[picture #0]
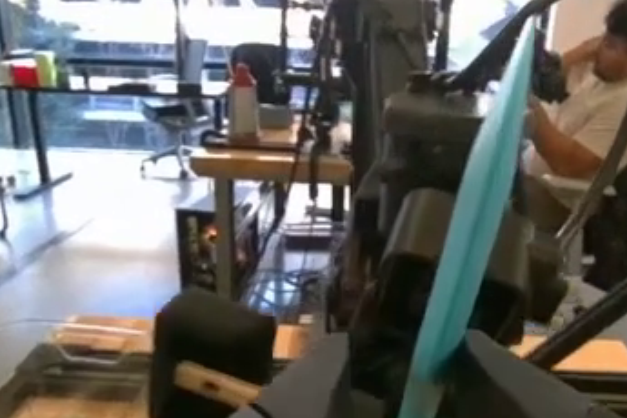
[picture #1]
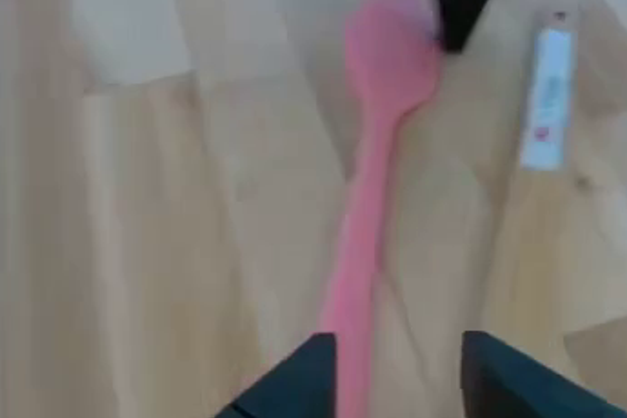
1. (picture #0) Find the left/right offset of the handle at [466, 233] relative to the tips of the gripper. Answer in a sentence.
To line the gripper up with the handle at [466, 233], it needs to move 0.9 centimeters right.
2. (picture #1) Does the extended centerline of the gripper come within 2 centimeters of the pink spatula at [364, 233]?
Yep
